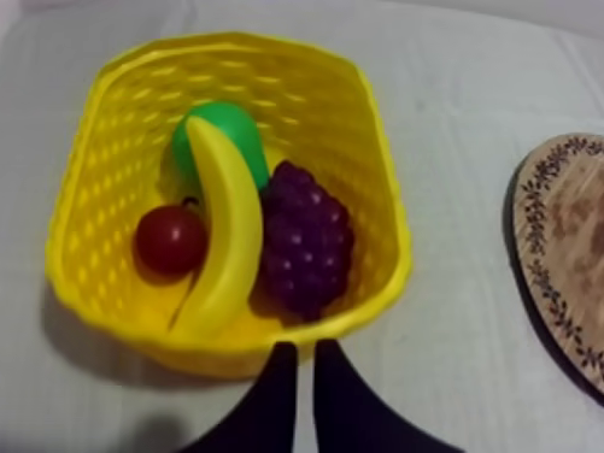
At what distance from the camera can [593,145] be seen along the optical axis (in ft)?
1.329

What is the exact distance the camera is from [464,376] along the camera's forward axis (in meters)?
0.295

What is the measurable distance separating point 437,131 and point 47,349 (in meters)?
0.372

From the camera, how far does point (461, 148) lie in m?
0.398

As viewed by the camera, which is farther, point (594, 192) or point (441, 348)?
point (594, 192)

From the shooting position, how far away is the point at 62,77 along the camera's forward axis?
43.7 centimetres

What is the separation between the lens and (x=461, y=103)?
0.429 meters

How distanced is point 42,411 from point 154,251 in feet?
0.472

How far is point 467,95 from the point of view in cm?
43.5

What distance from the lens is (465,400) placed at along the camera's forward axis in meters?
0.287

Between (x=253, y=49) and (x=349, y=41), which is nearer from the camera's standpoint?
(x=253, y=49)

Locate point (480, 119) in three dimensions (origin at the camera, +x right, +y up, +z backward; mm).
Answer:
(172, 103, -419)

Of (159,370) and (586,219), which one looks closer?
(159,370)

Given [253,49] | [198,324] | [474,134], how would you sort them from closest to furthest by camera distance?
[198,324]
[253,49]
[474,134]

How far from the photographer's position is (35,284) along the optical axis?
0.318 metres

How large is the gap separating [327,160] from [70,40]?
14.34 inches

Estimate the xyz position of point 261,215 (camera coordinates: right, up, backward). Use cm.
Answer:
(-2.5, 0.7, -29.0)

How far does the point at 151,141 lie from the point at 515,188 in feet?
1.000

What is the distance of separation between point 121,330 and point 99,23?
440 mm

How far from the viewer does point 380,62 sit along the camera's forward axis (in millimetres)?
453

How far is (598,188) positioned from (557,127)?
8.1 cm

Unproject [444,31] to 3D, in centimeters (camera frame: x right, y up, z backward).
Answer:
(16.5, 22.6, -49.0)

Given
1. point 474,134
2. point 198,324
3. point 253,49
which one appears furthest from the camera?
point 474,134
